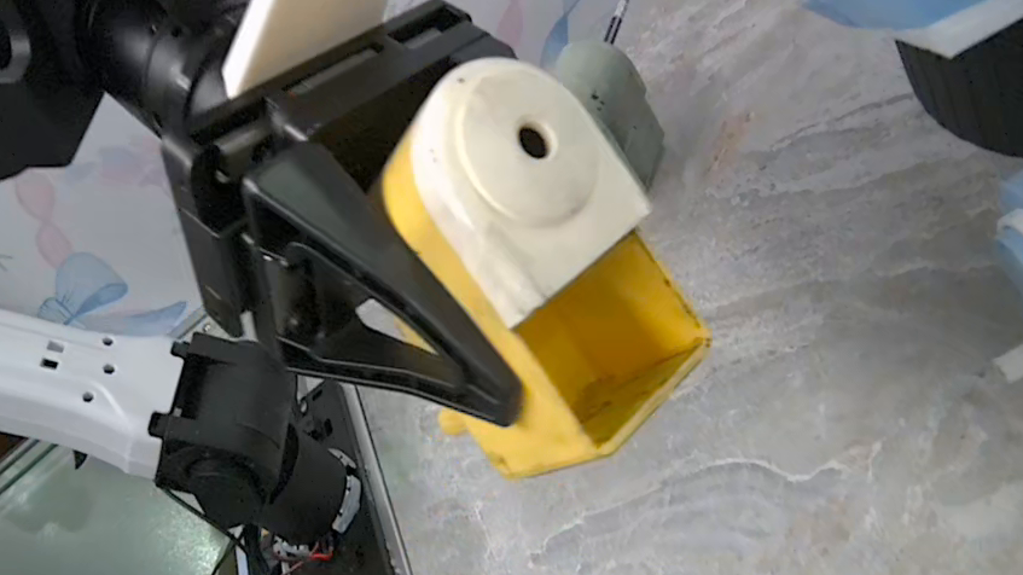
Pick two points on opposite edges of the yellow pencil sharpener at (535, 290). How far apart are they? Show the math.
True size ≈ 8.8 cm
Edges: (441, 81), (608, 453)
Size in the image = sqrt((608 - 441)^2 + (453 - 81)^2) = 408 px
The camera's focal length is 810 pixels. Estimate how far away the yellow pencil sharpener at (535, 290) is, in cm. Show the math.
Depth = focal length * true size / size in the image = 810 * 8.8 / 408 = 17.5 cm
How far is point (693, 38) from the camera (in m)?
0.608
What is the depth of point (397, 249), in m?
0.190
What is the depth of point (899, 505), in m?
0.365
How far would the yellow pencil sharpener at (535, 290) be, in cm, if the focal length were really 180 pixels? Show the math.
Depth = focal length * true size / size in the image = 180 * 8.8 / 408 = 3.9 cm
